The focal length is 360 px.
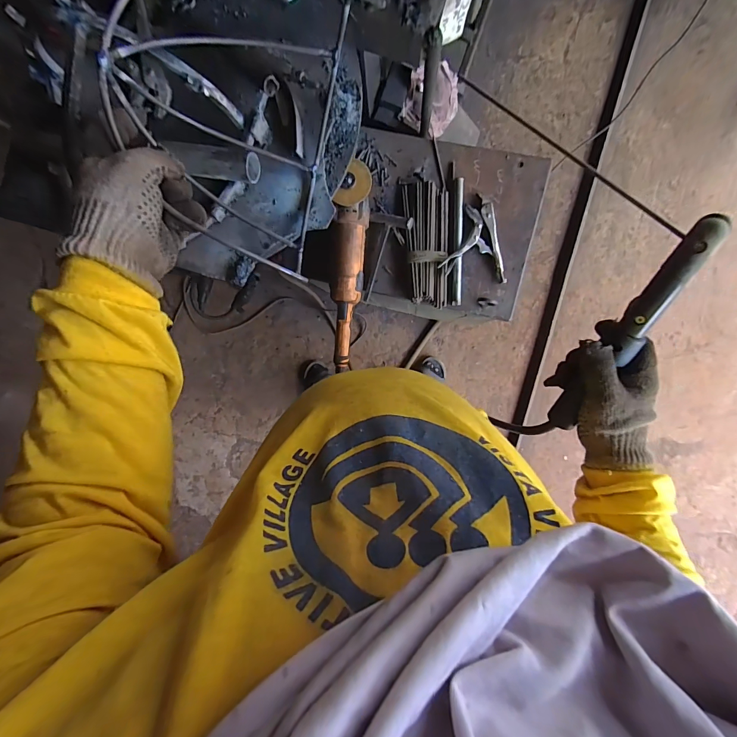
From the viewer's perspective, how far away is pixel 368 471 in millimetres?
243

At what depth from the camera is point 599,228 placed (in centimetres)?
118.8

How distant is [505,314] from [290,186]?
0.483 metres

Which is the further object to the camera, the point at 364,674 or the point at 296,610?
the point at 296,610

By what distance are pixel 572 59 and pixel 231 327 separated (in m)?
1.407

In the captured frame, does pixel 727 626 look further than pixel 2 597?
No

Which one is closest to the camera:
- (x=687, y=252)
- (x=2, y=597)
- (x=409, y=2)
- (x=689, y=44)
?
(x=2, y=597)

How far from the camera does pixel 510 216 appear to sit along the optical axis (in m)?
0.703

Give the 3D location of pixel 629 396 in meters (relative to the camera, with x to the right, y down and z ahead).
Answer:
(0.250, 0.027, 0.343)

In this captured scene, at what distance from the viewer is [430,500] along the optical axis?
0.220 meters

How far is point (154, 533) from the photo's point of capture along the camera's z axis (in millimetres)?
274

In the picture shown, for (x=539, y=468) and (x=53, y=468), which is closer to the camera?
(x=53, y=468)

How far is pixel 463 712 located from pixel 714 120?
173.5 cm

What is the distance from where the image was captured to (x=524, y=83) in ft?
3.789

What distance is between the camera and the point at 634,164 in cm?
116.8

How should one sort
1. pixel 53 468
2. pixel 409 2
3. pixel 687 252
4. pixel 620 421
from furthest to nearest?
pixel 409 2 → pixel 620 421 → pixel 687 252 → pixel 53 468

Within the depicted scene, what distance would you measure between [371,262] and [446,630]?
2.304ft

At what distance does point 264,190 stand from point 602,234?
120.3 centimetres

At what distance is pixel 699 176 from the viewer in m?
1.155

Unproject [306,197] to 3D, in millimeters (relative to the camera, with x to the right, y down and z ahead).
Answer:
(-73, -204, 430)

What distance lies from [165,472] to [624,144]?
5.055 ft

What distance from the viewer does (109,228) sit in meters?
0.258

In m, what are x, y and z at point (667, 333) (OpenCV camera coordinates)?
(1.029, -0.123, 1.233)
